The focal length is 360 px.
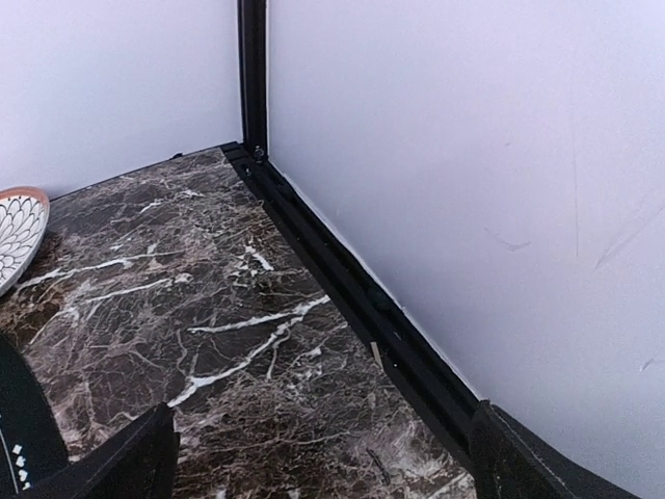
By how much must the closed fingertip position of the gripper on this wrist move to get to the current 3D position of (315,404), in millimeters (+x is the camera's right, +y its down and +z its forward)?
(-6, 54, 134)

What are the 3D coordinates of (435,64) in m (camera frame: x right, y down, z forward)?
(0.076, -0.124, 0.210)

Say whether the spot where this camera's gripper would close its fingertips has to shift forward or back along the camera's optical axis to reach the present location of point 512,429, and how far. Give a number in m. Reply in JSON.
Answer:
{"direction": "back", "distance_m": 0.022}

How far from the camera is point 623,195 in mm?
133

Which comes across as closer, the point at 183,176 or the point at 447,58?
the point at 447,58

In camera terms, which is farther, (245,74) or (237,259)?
(245,74)

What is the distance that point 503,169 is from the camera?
0.197m

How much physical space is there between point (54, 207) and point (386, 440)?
0.451 m

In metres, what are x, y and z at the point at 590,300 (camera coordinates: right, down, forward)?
(0.156, 0.030, 0.166)

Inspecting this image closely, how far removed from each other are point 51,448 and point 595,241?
37.2 cm

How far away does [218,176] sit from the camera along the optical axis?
1.359 ft

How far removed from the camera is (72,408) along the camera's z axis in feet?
0.661

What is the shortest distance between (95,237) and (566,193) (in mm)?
414

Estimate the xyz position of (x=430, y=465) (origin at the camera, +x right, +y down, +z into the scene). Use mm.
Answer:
(71, 141, 198)

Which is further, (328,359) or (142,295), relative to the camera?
(142,295)

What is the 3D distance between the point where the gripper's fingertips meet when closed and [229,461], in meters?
0.143

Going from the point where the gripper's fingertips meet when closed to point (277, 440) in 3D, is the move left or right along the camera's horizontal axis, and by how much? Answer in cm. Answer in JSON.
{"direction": "left", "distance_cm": 3.0}

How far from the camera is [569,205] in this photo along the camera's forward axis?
0.537 feet

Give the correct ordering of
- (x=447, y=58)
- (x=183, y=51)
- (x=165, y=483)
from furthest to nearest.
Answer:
(x=183, y=51)
(x=447, y=58)
(x=165, y=483)

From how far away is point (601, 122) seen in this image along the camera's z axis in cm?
13.1

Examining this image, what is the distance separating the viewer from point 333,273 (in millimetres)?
334

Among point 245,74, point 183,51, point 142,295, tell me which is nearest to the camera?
point 142,295

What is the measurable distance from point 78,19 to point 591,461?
64.6cm

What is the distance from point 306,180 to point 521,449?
398 mm

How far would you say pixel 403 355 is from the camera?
27.2cm

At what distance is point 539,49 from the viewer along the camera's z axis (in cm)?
14.4

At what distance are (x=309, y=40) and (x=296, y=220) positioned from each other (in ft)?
0.641
